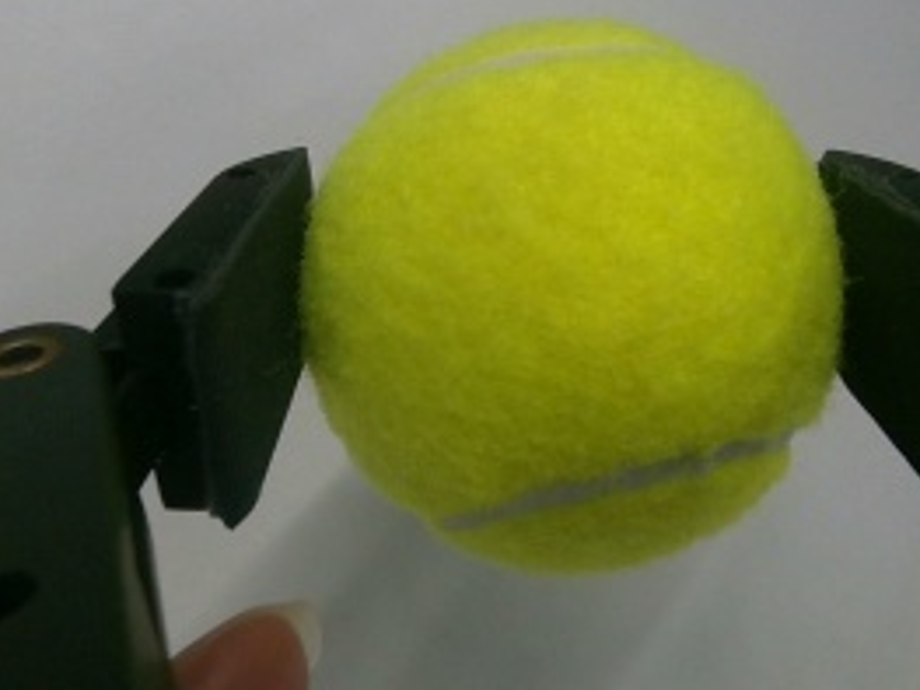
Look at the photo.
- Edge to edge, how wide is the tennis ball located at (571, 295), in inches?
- Maybe 2.6 inches.
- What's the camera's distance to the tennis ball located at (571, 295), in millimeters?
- 79 millimeters.
